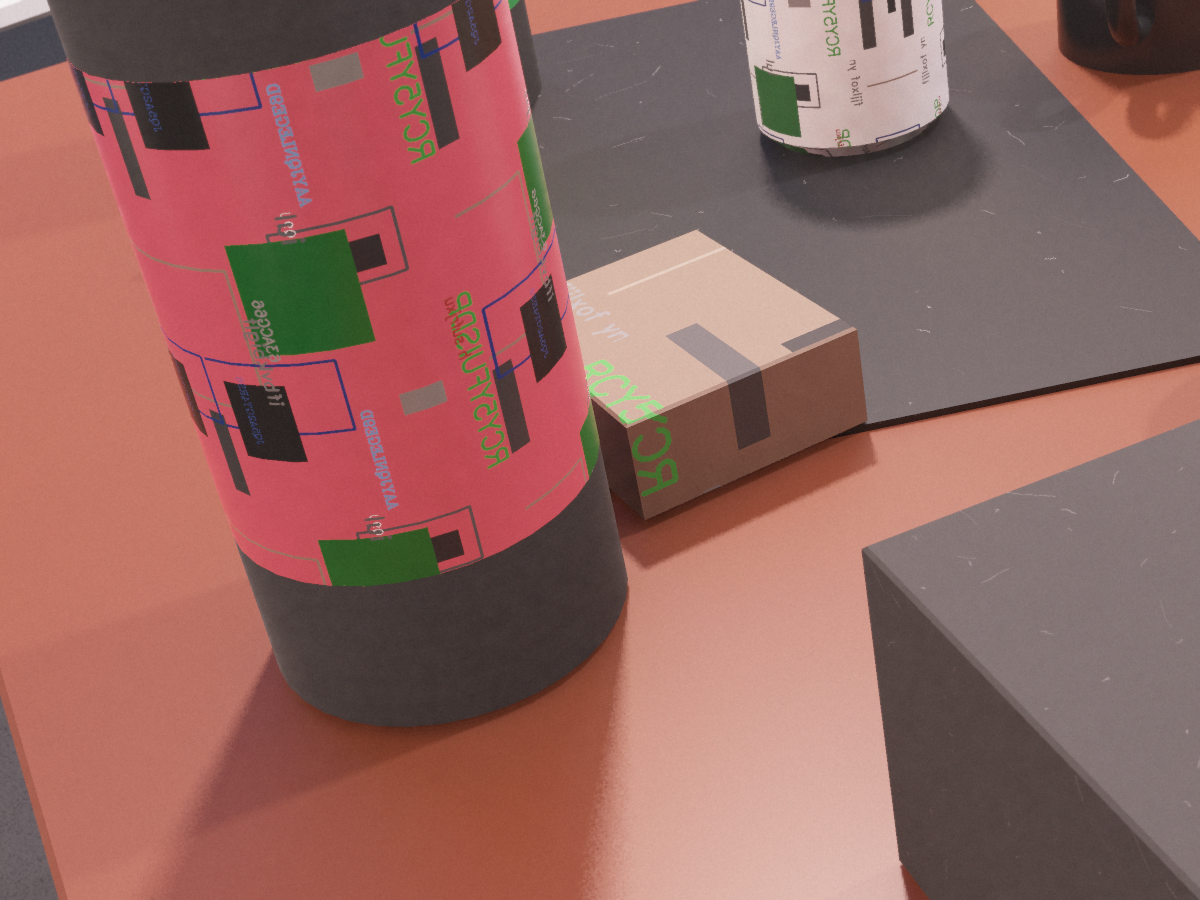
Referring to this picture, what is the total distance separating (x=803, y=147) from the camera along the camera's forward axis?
623 millimetres

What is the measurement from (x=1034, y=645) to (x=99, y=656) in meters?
0.262

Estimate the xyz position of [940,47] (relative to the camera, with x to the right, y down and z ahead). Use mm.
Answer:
(117, -138, 616)

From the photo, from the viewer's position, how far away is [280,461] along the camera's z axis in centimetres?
37.0

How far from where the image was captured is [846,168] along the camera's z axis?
2.017ft

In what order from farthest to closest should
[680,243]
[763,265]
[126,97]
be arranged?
[763,265] > [680,243] > [126,97]

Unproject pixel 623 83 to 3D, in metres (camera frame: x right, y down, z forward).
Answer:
(0.009, -0.147, 0.721)

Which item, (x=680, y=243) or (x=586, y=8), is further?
(x=586, y=8)

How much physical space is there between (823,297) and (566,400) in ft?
0.561

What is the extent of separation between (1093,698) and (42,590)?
31.2cm

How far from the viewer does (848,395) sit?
1.542ft

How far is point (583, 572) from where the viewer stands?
15.99 inches

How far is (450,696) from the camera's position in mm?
400

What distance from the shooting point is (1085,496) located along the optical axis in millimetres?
308

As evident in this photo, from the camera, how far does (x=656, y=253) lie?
51.8 cm

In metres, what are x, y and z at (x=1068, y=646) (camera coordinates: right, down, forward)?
(0.072, 0.030, 0.276)

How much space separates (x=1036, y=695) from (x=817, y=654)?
137mm

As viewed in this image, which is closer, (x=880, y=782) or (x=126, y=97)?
(x=126, y=97)

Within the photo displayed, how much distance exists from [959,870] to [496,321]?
140 mm

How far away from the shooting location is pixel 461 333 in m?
0.359

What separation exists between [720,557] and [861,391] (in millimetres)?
64

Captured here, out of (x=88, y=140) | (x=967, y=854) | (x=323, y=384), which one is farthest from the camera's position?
(x=88, y=140)

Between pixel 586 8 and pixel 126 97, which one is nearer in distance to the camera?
pixel 126 97
